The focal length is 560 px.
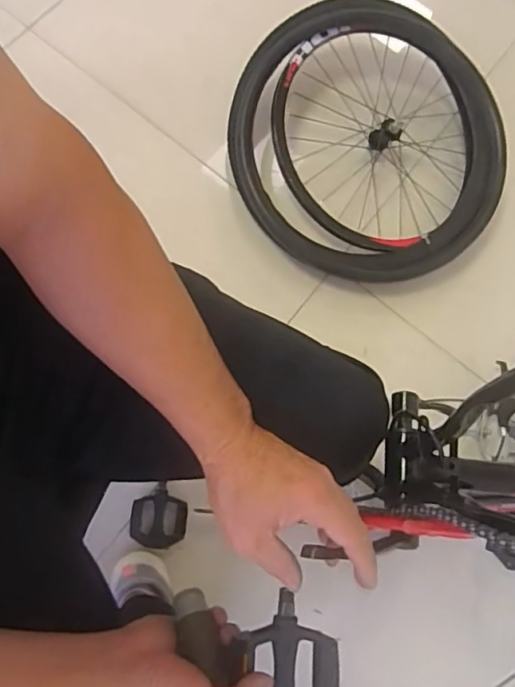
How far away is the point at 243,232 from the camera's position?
3.626ft

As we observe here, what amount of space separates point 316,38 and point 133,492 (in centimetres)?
90.8

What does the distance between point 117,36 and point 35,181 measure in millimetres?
1058

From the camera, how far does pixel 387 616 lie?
0.984 m

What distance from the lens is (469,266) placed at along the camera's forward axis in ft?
3.619

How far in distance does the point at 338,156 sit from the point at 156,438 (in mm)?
773

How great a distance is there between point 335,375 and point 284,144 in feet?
2.161

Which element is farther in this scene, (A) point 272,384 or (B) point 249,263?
(B) point 249,263

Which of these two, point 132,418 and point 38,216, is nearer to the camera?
point 38,216

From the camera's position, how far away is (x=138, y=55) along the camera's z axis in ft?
3.960

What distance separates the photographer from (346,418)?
21.30 inches

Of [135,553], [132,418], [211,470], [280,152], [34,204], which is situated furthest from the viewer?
[280,152]

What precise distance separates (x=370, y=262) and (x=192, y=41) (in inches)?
25.39

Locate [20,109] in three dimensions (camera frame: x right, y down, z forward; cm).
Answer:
(-12.7, -12.6, 29.9)

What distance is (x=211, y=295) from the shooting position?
0.532 meters

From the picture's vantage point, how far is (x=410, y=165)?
3.783ft

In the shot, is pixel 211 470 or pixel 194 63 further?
pixel 194 63

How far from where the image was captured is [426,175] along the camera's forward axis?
114.6 centimetres

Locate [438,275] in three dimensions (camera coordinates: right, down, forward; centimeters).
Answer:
(36.0, -13.5, 109.7)

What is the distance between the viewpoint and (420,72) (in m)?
1.172

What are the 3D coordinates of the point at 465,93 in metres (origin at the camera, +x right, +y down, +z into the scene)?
(0.409, -0.492, 1.072)

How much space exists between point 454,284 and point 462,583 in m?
0.552

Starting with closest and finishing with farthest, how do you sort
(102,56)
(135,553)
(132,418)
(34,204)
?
1. (34,204)
2. (132,418)
3. (135,553)
4. (102,56)
